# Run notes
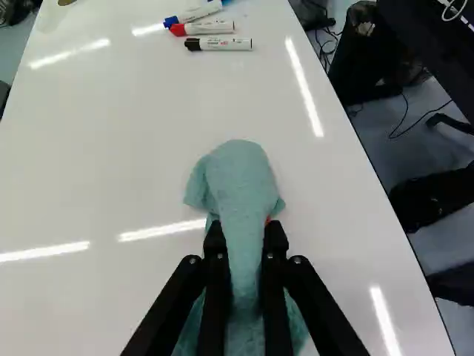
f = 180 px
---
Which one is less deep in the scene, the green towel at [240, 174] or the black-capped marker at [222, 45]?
the green towel
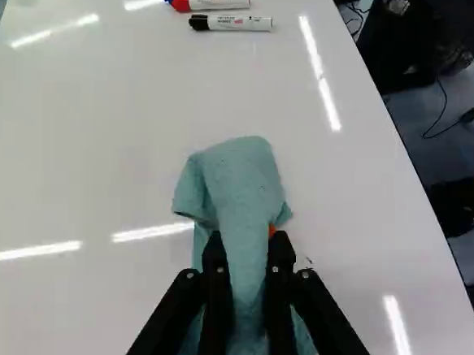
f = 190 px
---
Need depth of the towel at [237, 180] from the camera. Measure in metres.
0.179 m
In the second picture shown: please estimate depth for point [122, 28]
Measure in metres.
0.317 m
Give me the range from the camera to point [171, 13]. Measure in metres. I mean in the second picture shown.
0.321 m
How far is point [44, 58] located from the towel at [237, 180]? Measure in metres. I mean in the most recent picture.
0.372 m
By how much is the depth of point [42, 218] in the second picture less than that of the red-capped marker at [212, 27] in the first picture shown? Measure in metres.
0.095 m
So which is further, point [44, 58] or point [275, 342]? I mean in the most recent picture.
point [44, 58]
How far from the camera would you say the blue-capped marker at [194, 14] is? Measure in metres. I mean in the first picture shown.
0.341 m
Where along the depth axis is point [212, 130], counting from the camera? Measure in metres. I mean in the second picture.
0.243 m
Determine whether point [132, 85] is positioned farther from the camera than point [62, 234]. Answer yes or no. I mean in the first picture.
yes
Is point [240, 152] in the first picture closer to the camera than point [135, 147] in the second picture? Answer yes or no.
yes
